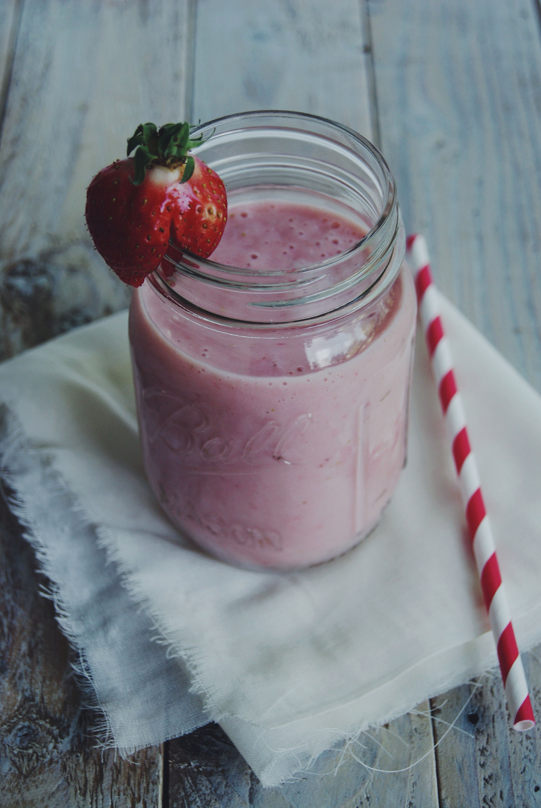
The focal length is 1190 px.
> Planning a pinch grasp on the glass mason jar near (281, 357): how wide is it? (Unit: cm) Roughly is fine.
8 centimetres
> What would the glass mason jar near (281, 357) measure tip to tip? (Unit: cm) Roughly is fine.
13 centimetres
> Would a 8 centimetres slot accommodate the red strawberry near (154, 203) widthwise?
yes
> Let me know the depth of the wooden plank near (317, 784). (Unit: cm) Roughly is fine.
33 centimetres
